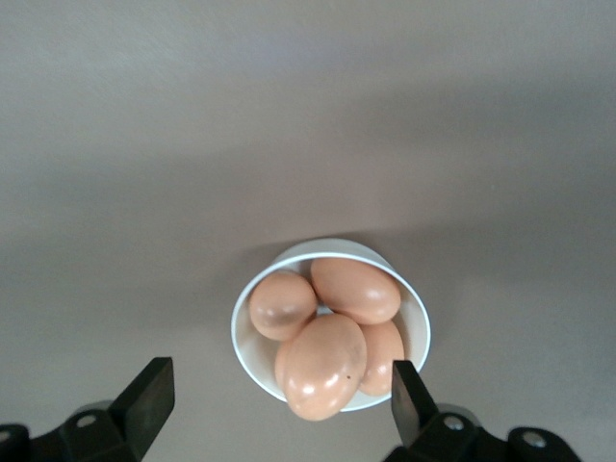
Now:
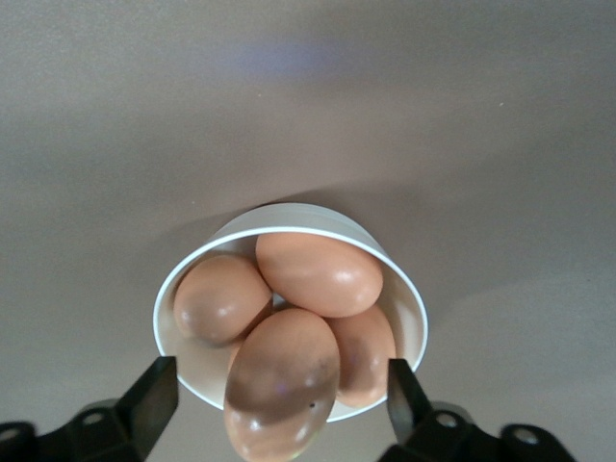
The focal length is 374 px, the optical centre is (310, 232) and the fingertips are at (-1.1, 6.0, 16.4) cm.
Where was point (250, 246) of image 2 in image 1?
[307, 267]
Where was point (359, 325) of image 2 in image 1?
[380, 333]
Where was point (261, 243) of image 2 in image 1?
[315, 264]
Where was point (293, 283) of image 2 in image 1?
[336, 295]
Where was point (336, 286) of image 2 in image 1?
[367, 300]
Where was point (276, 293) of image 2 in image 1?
[323, 302]
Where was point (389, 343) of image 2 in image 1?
[400, 348]
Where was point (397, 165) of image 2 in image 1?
[416, 217]
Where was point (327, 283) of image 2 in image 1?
[361, 298]
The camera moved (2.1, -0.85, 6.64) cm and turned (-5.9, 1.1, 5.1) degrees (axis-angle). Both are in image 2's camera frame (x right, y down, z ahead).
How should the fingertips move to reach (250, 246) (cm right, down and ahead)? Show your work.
In image 1: (307, 267)
Lens distortion: small
Without the rotation = (307, 267) rotated by (5.9, -1.1, -5.1) degrees = (301, 229)
Disparity in x = 301 − 250 = 51 px
Pixels from centre = 301 − 310 = -9 px
Depth = (focal length × move right − pixels from centre × move ahead) ÷ disparity = (374 × 2.1 − (-9) × 6.64) ÷ 51 = (785.4 − (-59.76)) ÷ 51 = 845.16 ÷ 51 = 16.6 cm
Right of the camera = (x − centre x) × depth ÷ focal length = (250 − 310) × 16.6 ÷ 374 = -2.7 cm
Down from the camera = (y − centre y) × depth ÷ focal length = (246 − 232) × 16.6 ÷ 374 = 0.6 cm
From the fingertips = (right, down, depth) − fingertips = (-2.7, 0.6, 16.6) − (-1.1, 6.0, 16.4) = (-1.6, -5.4, 0.2) cm
Is that point where the fingertips would close? no
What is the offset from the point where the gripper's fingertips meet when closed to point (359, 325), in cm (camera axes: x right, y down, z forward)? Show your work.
In image 1: (380, 333)
Lens distortion: small
Without the rotation = (380, 333) rotated by (5.9, -1.1, -5.1) degrees = (378, 286)
Disparity in y = 286 − 325 = -39 px
Pixels from centre = 286 − 232 = 54 px
Depth = (focal length × move down − pixels from centre × move ahead) ÷ disparity = (374 × (-0.85) − 54 × 6.64) ÷ (-39) = (-317.9 − 358.56) ÷ (-39) = -676.46 ÷ (-39) = 17.3 cm
Right of the camera = (x − centre x) × depth ÷ focal length = (359 − 310) × 17.3 ÷ 374 = 2.3 cm
Down from the camera = (y − centre y) × depth ÷ focal length = (325 − 232) × 17.3 ÷ 374 = 4.3 cm
From the fingertips = (right, down, depth) − fingertips = (2.3, 4.3, 17.3) − (-1.1, 6.0, 16.4) = (3.4, -1.7, 0.9) cm
Is that point where the fingertips would close? maybe
